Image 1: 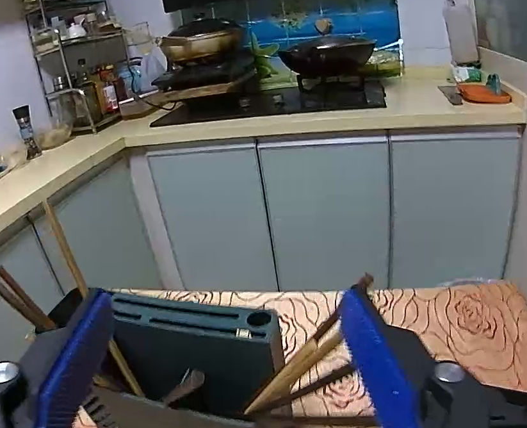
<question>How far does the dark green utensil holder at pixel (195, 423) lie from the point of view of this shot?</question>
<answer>27.6 centimeters.</answer>
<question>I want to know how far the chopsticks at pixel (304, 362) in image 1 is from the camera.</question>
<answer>23.0 centimeters.</answer>
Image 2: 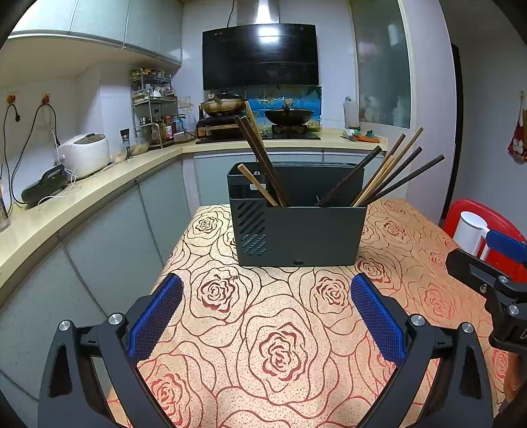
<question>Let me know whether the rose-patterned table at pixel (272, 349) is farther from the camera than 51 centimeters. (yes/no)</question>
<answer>No.</answer>
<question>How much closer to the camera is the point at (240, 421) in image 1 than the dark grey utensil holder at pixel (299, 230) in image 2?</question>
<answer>5.5 centimeters.</answer>
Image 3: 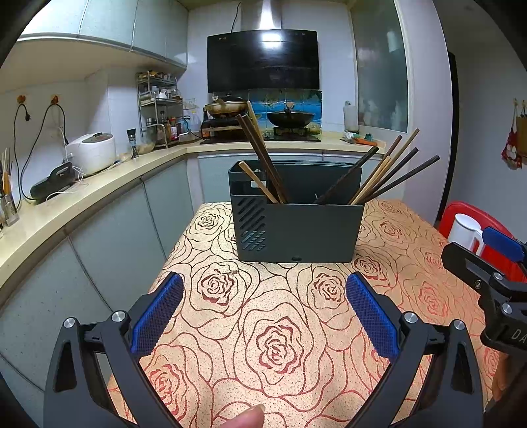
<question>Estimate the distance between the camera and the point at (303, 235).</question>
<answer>32.0 centimeters.</answer>
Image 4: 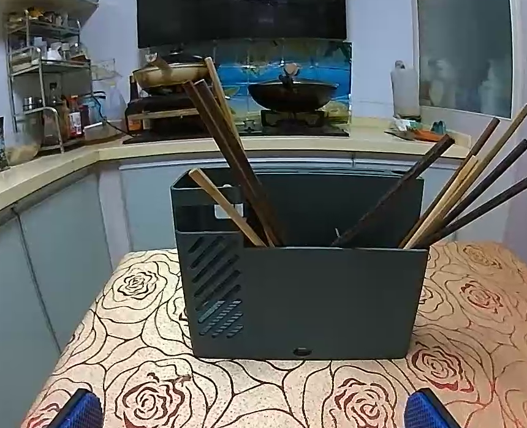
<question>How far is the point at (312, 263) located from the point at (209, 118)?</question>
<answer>13.6 centimeters.</answer>
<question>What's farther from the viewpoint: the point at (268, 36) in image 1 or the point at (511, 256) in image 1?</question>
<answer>The point at (268, 36) in image 1.</answer>
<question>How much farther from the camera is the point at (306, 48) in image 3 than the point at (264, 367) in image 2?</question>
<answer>89.0 centimeters.</answer>
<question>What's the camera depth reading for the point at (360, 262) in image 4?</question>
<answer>29.3 centimeters.</answer>
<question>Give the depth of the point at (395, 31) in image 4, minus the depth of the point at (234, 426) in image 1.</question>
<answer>122.3 centimeters.</answer>
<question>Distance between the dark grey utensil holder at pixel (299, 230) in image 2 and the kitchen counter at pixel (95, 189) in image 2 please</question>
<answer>62.3 centimeters.</answer>
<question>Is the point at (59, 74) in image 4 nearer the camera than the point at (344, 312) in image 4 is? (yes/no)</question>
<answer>No.</answer>
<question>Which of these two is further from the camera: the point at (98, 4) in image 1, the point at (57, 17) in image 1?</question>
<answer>The point at (98, 4) in image 1.</answer>
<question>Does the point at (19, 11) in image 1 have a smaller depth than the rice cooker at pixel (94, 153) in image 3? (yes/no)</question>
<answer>No.</answer>
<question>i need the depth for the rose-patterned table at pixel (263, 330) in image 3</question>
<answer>23.2 centimeters.</answer>
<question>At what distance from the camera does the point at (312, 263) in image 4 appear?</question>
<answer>29.6 centimeters.</answer>
